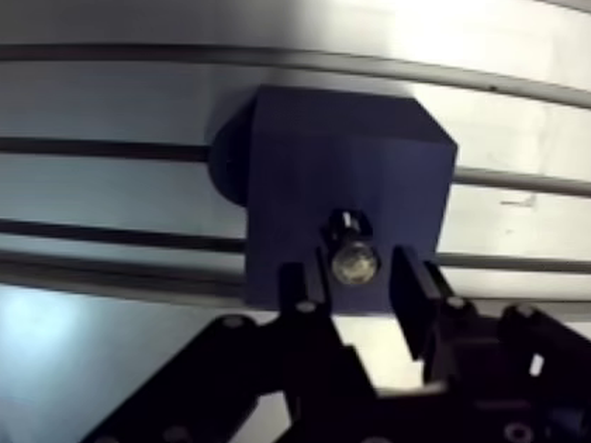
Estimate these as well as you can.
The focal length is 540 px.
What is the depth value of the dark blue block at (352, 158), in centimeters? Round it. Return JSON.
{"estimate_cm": 19}
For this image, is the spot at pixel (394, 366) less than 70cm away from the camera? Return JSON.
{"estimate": true}
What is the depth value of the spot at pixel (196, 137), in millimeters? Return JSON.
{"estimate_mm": 257}
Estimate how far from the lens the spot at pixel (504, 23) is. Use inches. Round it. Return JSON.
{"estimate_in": 9}
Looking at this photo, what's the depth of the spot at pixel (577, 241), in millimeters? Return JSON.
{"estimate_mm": 286}
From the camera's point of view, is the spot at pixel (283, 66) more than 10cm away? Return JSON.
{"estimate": true}
